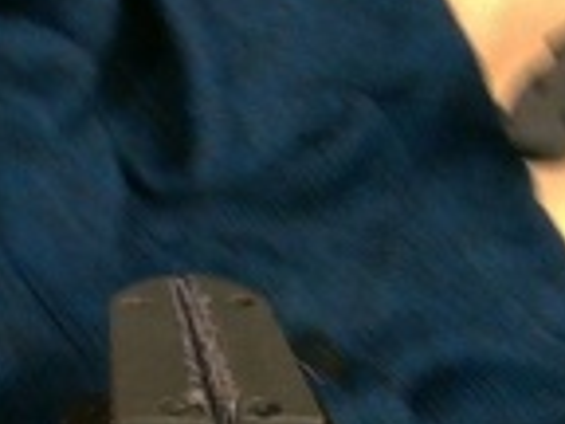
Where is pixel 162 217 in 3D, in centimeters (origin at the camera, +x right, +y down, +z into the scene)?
(-2.7, 0.1, 19.0)

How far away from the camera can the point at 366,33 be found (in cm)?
22.0

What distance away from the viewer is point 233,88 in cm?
20.0

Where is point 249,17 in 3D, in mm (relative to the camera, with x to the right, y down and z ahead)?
(-9, -45, 207)

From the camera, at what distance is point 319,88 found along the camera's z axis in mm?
211

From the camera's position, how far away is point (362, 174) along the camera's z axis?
212 mm

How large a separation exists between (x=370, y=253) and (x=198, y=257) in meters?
0.042

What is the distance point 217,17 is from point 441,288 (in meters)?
0.081

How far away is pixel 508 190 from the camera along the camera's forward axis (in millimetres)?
228

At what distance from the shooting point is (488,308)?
0.678 feet

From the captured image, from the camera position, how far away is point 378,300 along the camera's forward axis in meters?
0.199

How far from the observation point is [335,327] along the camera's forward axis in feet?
0.629

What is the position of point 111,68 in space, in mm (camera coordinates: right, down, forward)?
(-39, -33, 194)

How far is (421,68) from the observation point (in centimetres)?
22.3

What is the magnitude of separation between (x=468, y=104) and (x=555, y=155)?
0.033 m

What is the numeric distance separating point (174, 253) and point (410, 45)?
0.081 m

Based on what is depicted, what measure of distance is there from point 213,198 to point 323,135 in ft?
0.106
